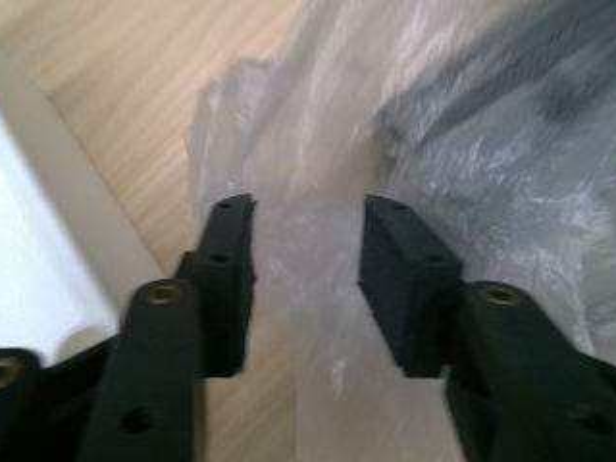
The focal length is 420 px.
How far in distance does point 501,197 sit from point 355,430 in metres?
0.090

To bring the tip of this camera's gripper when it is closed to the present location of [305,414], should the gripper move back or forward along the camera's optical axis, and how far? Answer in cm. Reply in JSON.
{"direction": "forward", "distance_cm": 2.9}

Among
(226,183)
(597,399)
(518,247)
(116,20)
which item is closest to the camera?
(597,399)

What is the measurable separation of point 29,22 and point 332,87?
6.96 inches

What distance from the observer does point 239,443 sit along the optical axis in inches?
5.66

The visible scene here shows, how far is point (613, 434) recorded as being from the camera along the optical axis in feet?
0.160

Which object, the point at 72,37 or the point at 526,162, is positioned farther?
the point at 72,37

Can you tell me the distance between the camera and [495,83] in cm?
14.9

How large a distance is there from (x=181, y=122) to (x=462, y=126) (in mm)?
116

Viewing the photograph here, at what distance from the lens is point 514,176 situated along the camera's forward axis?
0.457 feet

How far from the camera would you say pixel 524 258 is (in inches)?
5.10

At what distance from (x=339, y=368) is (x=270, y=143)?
8.8cm

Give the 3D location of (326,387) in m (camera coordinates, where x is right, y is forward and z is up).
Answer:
(0.006, 0.145, -0.054)

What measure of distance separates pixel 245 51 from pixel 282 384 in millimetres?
143

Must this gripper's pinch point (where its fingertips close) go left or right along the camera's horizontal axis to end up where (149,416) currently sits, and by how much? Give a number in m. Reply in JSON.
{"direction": "left", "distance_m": 0.021}

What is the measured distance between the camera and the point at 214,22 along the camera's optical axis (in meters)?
0.196

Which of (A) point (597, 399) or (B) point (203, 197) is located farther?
(B) point (203, 197)

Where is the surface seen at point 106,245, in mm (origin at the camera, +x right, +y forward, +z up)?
(-57, 115, -4)

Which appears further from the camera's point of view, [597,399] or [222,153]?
[222,153]

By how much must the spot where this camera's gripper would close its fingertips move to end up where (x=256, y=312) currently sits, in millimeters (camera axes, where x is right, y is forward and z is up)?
(-21, 39, -22)

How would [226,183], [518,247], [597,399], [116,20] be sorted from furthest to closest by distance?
[116,20], [226,183], [518,247], [597,399]

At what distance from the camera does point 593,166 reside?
0.447 ft

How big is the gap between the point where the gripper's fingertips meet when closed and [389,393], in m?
0.060

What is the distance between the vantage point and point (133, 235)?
0.537 feet

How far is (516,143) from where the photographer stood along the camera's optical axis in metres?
0.143

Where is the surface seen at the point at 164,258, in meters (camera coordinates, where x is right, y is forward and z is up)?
(-0.058, 0.166, -0.011)

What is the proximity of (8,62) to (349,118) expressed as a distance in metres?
0.151
